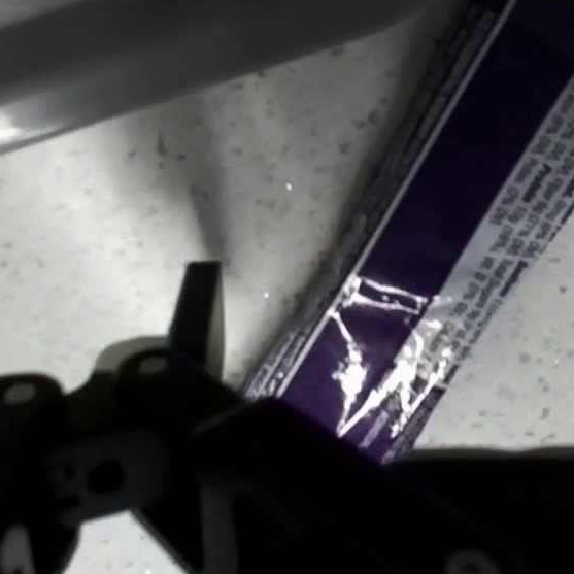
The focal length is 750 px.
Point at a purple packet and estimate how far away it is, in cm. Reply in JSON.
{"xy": [549, 72], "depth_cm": 14.0}
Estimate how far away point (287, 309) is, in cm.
17.7
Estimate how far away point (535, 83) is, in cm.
14.0
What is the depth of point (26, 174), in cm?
15.9
